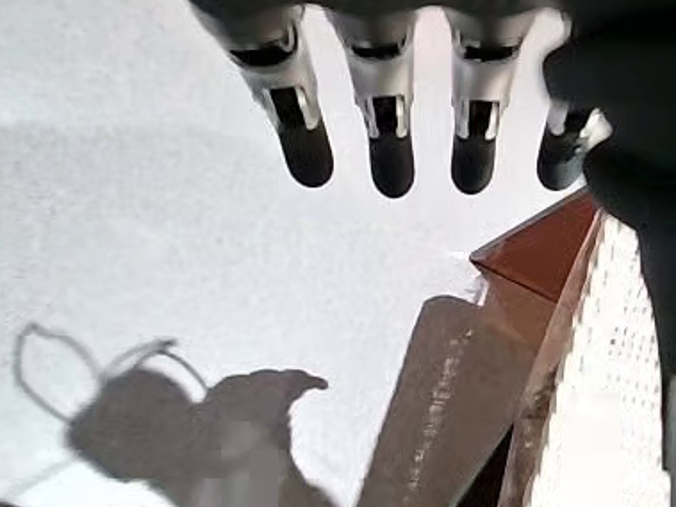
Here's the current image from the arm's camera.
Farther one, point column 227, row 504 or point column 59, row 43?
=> point column 59, row 43
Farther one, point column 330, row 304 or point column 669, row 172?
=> point column 330, row 304
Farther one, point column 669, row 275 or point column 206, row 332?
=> point column 206, row 332
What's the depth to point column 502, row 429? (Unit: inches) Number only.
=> 22.3
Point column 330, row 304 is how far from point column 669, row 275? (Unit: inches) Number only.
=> 20.3
